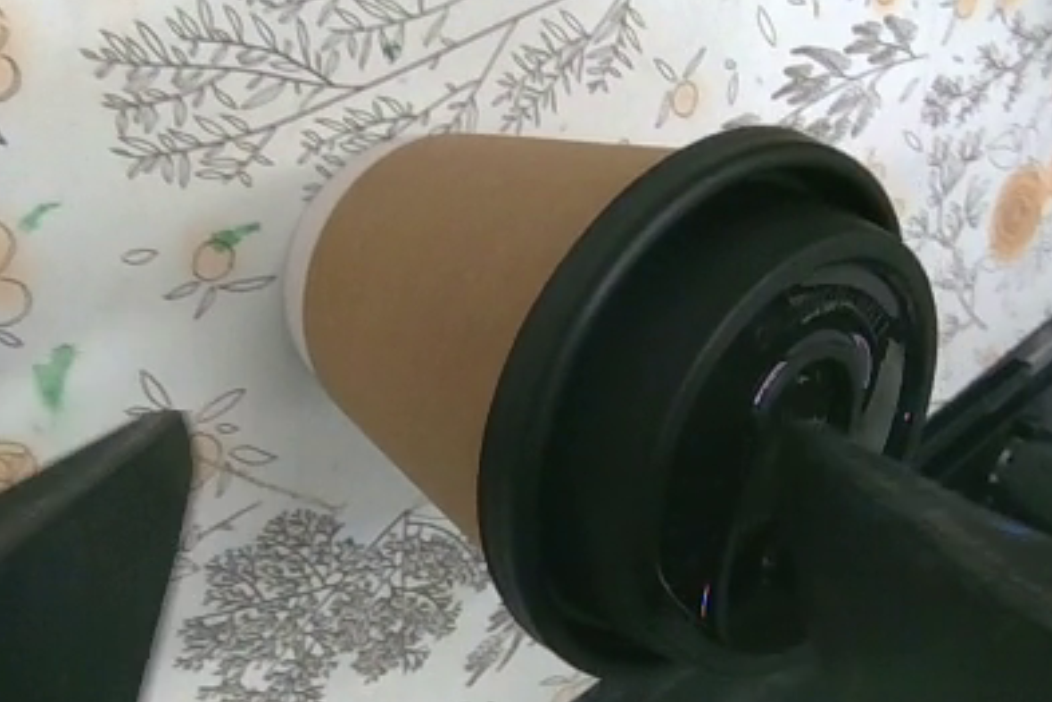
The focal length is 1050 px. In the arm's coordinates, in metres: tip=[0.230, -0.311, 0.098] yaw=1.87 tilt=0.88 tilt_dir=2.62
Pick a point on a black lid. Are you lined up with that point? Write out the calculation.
Black lid: at (742, 293)
Spot straight below the gripper: (483, 442)
Error right in the image ≈ 0.019 m
Error up in the image ≈ 0.024 m
Image right, in the arm's axes = (cos(yaw), sin(yaw)) = (cos(1.87), sin(1.87)) = (-0.295, 0.956)
Image up, in the arm's axes = (-sin(yaw), cos(yaw)) = (-0.956, -0.295)
Move = error right × image right + error up × image up = 0.019 × (-0.295, 0.956) + 0.024 × (-0.956, -0.295) = (-0.029, 0.011) m
New position = tip + move = (0.230, -0.311) + (-0.029, 0.011) = (0.201, -0.300) m
Distance to move = √((-0.029)² + 0.011²) = 0.031 m
Lined up (within 0.02 m)? 0.031 ≥ 0.02, so no
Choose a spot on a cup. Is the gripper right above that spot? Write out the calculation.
Cup: at (571, 330)
Spot straight below the gripper: (483, 442)
Error right in the image ≈ 0.002 m
Error up in the image ≈ 0.019 m
Image right, in the arm's axes = (cos(yaw), sin(yaw)) = (cos(1.87), sin(1.87)) = (-0.295, 0.956)
Image up, in the arm's axes = (-sin(yaw), cos(yaw)) = (-0.956, -0.295)
Move = error right × image right + error up × image up = 0.002 × (-0.295, 0.956) + 0.019 × (-0.956, -0.295) = (-0.019, -0.004) m
New position = tip + move = (0.230, -0.311) + (-0.019, -0.004) = (0.211, -0.315) m
Distance to move = √((-0.019)² + (-0.004)²) = 0.019 m
Lined up (within 0.02 m)? 0.019 < 0.02, so yes
